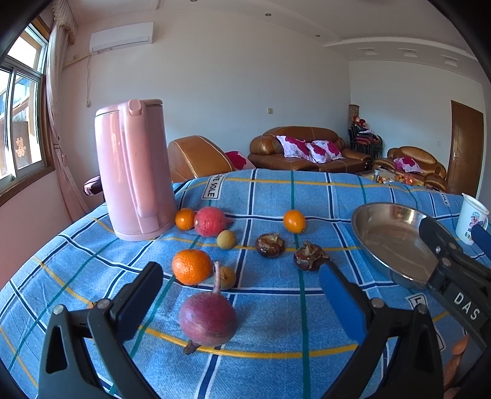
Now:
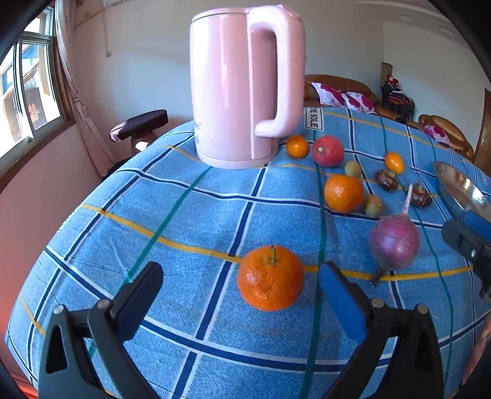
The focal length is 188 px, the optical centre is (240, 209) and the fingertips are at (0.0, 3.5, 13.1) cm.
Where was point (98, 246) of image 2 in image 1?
[35, 285]
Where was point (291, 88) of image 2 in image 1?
[136, 179]
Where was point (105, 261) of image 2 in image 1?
[37, 295]
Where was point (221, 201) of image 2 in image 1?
[109, 268]
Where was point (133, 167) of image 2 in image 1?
[66, 234]
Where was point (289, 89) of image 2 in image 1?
[135, 179]
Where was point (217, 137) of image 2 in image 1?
[116, 215]
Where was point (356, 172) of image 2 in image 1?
[225, 242]
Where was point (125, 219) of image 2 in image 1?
[52, 271]
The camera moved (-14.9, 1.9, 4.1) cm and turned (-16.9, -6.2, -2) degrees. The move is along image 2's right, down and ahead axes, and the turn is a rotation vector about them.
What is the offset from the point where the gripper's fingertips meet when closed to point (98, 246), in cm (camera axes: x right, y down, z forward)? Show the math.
Same point in image 1: (35, 285)
Lens distortion: too large to triangulate
Depth ≈ 14.4 cm
Right of the camera ≈ -14.0 cm
Down from the camera ≈ 3.6 cm
Offset = (right, down, depth) − fingertips = (-14.0, 3.6, 14.4) − (0.0, 3.5, 13.1) = (-14.0, 0.1, 1.3) cm
Would closing now pinch that exact spot? no
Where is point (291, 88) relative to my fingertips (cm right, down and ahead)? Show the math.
Same point in image 1: (136, 179)
Lens distortion: too large to triangulate
Depth ≈ 15.0 cm
Right of the camera ≈ 4.9 cm
Down from the camera ≈ -11.7 cm
Offset = (right, down, depth) − fingertips = (4.9, -11.7, 15.0) − (0.0, 3.5, 13.1) = (4.9, -15.2, 1.9) cm
Would closing now pinch that exact spot? no
